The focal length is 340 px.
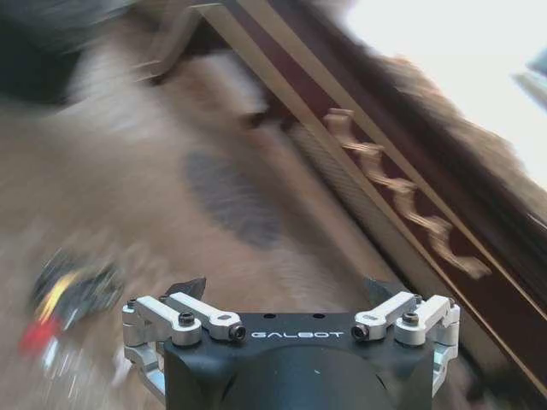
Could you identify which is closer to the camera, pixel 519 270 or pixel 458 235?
pixel 519 270

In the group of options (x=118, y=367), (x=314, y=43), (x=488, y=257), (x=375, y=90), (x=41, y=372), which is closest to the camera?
(x=41, y=372)

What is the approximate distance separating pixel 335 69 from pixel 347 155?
7.36 inches

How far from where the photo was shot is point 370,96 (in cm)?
67.5

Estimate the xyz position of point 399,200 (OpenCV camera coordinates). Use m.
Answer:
(0.267, -0.014, 0.693)

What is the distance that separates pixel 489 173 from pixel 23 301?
73.9 cm

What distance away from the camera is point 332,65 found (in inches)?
28.27

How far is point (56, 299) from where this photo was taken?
46.8cm

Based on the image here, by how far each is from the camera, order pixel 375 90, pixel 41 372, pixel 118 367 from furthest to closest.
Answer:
pixel 375 90 > pixel 118 367 > pixel 41 372

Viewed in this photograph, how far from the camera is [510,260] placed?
574mm

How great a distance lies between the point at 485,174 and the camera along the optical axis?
0.572 m

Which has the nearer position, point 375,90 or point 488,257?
point 488,257

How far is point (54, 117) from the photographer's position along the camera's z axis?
0.700 m

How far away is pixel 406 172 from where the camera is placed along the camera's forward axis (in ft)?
2.181

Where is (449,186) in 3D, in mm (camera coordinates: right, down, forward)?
(330, -38, 616)

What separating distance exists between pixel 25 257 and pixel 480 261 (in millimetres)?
756

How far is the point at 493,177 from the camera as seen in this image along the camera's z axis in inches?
22.38

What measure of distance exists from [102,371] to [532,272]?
2.233ft

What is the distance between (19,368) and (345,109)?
2.278 feet

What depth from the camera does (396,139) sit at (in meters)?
0.661

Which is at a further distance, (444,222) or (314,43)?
(314,43)

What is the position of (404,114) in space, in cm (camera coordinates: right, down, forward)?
(25.6, -17.8, 63.7)

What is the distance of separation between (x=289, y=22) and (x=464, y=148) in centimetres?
47.4
